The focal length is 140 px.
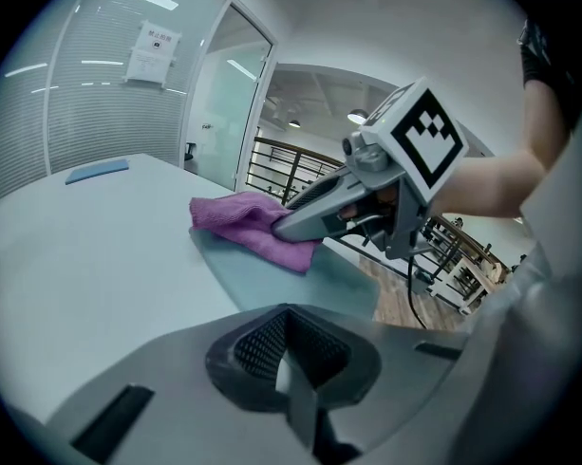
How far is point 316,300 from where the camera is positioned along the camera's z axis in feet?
0.447

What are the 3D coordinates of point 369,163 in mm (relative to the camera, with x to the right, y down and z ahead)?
(64, -55, 101)

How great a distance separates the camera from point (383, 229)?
0.138 meters

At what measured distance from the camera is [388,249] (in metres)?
0.141

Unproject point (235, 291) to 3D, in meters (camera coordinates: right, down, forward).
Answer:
(-0.048, 0.052, 0.116)

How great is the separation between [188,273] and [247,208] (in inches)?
3.52

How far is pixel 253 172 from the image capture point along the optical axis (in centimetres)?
264.4

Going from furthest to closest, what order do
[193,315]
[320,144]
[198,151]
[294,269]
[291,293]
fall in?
[320,144] > [198,151] > [294,269] > [291,293] > [193,315]

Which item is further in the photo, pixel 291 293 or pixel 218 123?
pixel 218 123

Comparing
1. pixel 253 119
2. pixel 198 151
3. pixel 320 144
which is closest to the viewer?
pixel 253 119

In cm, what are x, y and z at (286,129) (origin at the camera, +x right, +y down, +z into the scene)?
(-13.4, -330.0, 400.7)

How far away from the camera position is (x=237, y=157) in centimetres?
195.9

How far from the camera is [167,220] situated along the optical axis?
0.170 metres

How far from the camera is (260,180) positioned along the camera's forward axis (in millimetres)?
2627

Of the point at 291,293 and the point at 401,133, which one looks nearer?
the point at 401,133

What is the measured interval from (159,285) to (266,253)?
11.1cm

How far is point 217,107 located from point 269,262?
111.99 inches

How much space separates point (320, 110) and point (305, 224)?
16.195 feet

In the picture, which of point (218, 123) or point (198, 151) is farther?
point (198, 151)

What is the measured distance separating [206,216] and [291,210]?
0.092 metres

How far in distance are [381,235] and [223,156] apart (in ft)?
8.455

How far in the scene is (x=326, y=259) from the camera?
0.632 feet

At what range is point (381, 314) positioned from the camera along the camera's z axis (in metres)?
1.147
